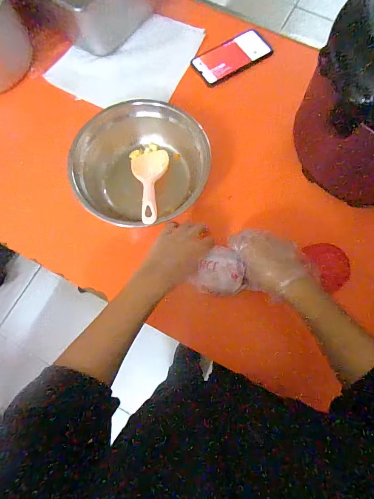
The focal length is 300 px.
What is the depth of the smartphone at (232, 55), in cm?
63.8
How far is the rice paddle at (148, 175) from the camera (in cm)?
51.5
